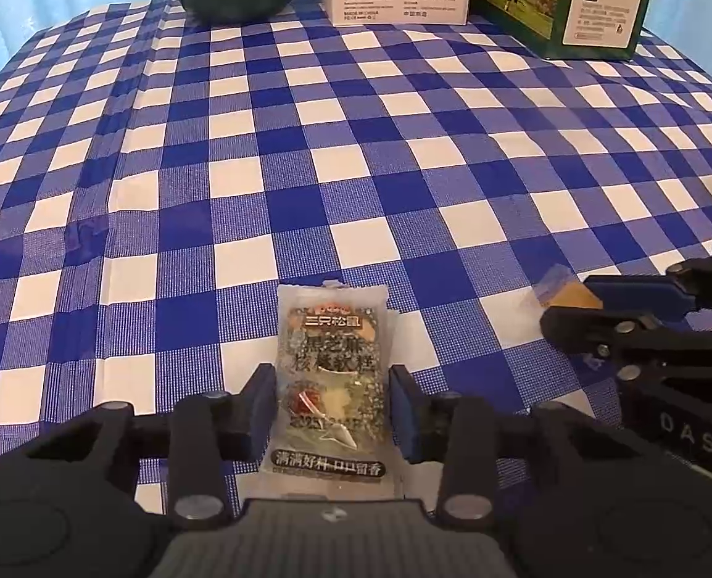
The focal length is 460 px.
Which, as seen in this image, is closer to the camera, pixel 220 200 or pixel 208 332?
pixel 208 332

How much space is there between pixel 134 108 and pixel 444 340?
25.5cm

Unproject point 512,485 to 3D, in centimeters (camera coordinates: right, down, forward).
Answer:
(5.5, 6.9, 14.4)

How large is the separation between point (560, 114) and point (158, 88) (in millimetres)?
293

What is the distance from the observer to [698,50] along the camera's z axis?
0.60m

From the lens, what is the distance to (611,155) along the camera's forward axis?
0.27 m

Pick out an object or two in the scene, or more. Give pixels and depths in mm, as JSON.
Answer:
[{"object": "tabletop", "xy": [285, 169], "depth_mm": 239}, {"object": "packet", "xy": [331, 385], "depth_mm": 146}]

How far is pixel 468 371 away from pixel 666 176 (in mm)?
219

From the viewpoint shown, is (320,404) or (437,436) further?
(320,404)

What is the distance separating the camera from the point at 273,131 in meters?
0.26

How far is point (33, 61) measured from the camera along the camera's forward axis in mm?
347

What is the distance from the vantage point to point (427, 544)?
0.180 feet

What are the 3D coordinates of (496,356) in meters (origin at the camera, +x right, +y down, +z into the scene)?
(0.058, 0.028, 0.181)

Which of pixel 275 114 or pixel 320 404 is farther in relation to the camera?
pixel 275 114

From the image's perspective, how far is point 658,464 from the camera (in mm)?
64

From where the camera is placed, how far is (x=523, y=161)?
254 mm

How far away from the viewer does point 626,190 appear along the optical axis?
0.810ft

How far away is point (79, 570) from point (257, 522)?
2.6 cm
